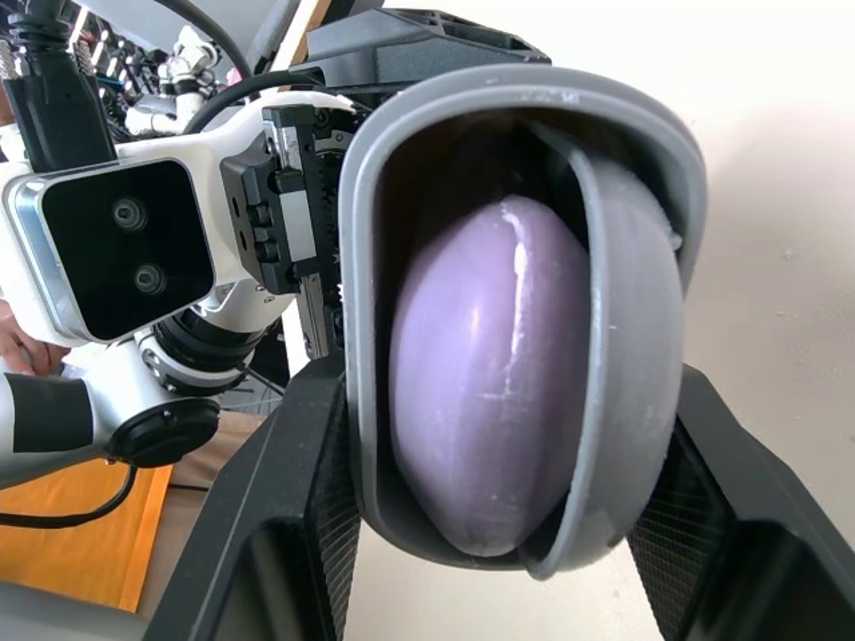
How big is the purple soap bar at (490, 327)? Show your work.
Physical span ≈ 4.2 cm
Endpoints: (478, 554), (497, 202)
Span in pixels = √((497 − 478)² + (554 − 202)²) = 353 px
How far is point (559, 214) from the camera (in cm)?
6.4
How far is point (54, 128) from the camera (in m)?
0.121
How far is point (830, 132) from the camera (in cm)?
14.2
